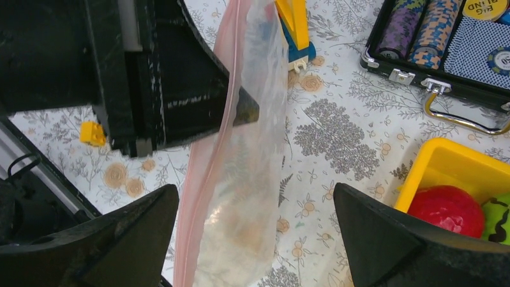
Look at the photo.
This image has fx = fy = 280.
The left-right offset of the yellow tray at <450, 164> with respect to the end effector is 0.23 meters right.
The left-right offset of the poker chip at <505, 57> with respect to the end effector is 0.32 meters right.
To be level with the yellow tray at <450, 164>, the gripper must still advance 0.12 meters.
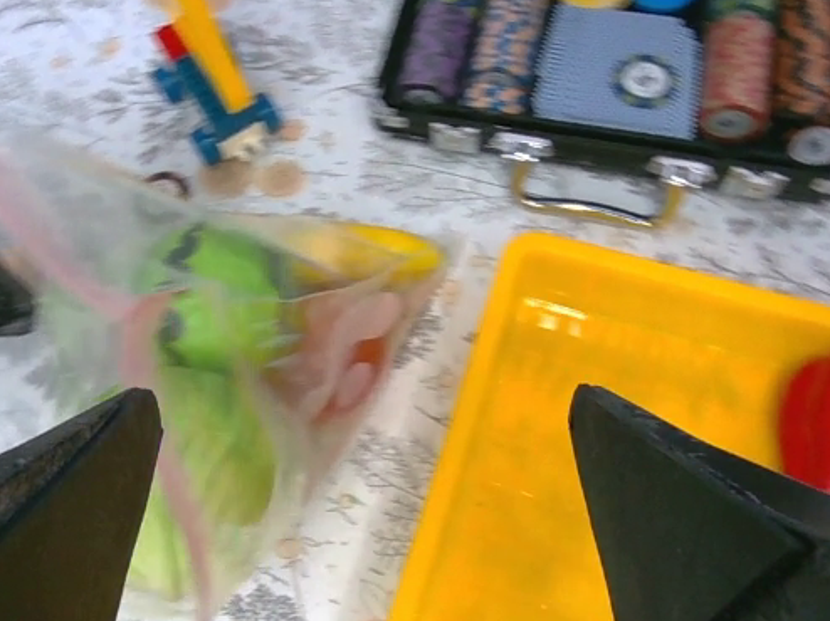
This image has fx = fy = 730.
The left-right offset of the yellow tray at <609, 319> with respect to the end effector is 0.15 meters right.
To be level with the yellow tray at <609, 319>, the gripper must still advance 0.20 meters.
